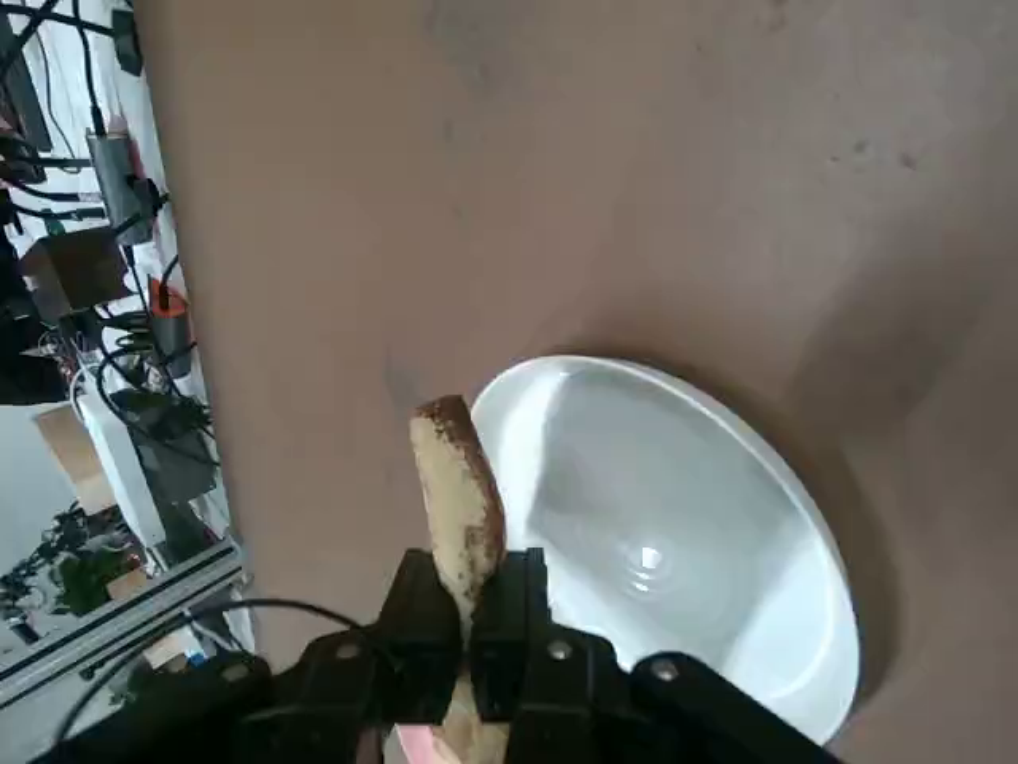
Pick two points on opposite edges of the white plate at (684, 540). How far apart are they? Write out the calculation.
Actual size ≈ 17.1 cm
Edges: (477, 400), (858, 663)
Size in the image = √((858 - 477)² + (663 - 400)²) = 463 px
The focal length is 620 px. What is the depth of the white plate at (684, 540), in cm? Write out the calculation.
Depth = focal length · actual size / size in the image = 620 · 17.1 / 463 = 22.9 cm
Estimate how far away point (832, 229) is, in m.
0.166
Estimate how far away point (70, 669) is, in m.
0.686
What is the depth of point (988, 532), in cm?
16.6
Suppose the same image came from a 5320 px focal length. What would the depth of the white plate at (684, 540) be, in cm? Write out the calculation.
Depth = focal length · actual size / size in the image = 5320 · 17.1 / 463 = 196.5 cm
